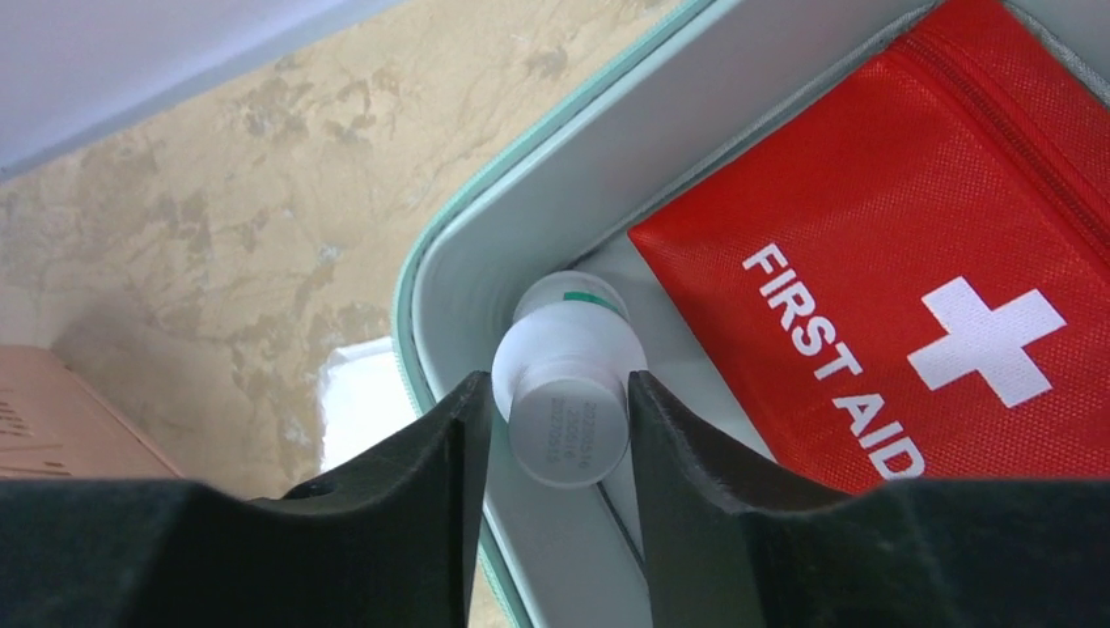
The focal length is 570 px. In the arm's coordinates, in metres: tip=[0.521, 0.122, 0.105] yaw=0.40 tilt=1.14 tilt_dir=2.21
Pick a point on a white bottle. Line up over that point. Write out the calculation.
White bottle: at (568, 356)
Where the gripper would land: (559, 381)
Error right in the image ≈ 0.009 m
Error up in the image ≈ 0.005 m
Image right, in the arm's axes = (cos(yaw), sin(yaw)) = (cos(0.40), sin(0.40)) = (0.921, 0.389)
Image up, in the arm's axes = (-sin(yaw), cos(yaw)) = (-0.389, 0.921)
Move = error right · image right + error up · image up = 0.009 · (0.921, 0.389) + 0.005 · (-0.389, 0.921) = (0.006, 0.008) m
New position = tip + move = (0.521, 0.122) + (0.006, 0.008) = (0.527, 0.130) m
Distance to move = √(0.006² + 0.008²) = 0.010 m
Already lined up (within 0.02 m)? 0.010 < 0.02, so yes
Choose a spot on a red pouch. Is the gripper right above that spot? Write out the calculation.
Red pouch: at (880, 262)
Where the gripper would land: (559, 381)
Error right in the image ≈ 0.080 m
Error up in the image ≈ 0.037 m
Image right, in the arm's axes = (cos(yaw), sin(yaw)) = (cos(0.40), sin(0.40)) = (0.921, 0.389)
Image up, in the arm's axes = (-sin(yaw), cos(yaw)) = (-0.389, 0.921)
Move = error right · image right + error up · image up = 0.080 · (0.921, 0.389) + 0.037 · (-0.389, 0.921) = (0.059, 0.065) m
New position = tip + move = (0.521, 0.122) + (0.059, 0.065) = (0.580, 0.187) m
Distance to move = √(0.059² + 0.065²) = 0.088 m
Lined up (within 0.02 m)? 0.088 ≥ 0.02, so no
